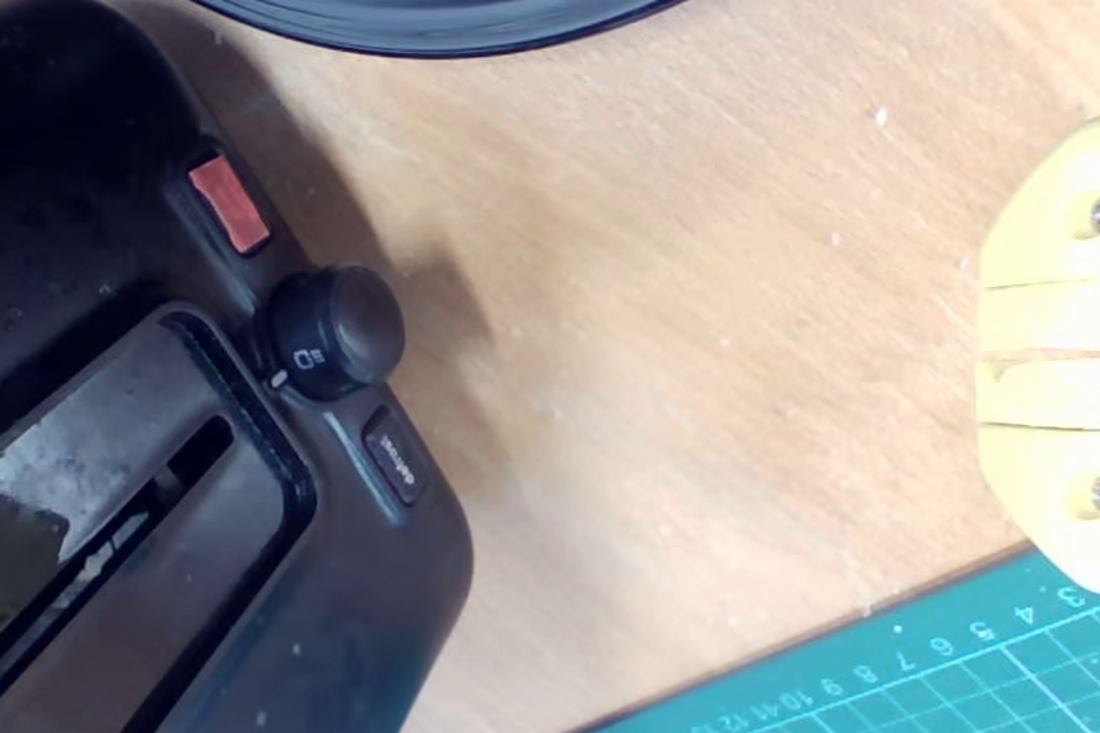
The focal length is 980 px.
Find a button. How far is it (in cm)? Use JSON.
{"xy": [392, 448], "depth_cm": 29.6}
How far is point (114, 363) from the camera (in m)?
0.230
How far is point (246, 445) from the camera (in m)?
0.258
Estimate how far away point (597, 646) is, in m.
0.386
